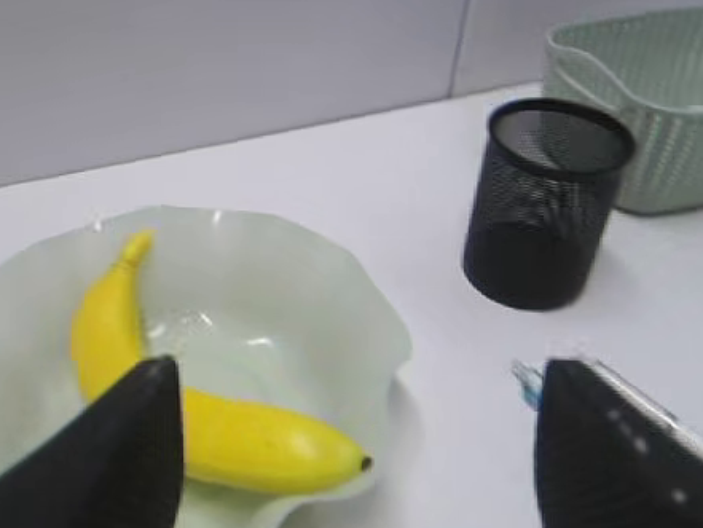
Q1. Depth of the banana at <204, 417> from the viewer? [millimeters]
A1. 338 mm.

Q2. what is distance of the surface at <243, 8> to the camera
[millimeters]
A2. 533 mm.

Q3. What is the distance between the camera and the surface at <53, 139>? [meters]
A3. 0.53 m.

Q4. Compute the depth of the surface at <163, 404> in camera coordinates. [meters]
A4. 0.11 m.

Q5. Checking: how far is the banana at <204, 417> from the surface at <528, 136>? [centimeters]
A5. 25 cm.

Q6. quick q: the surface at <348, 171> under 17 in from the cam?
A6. No.

